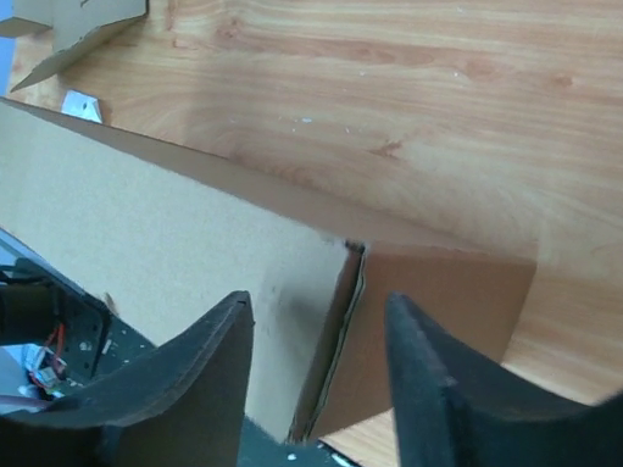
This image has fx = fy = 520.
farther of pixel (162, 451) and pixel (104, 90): pixel (104, 90)
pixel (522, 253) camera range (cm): 29
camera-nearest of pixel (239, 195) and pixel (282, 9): pixel (239, 195)
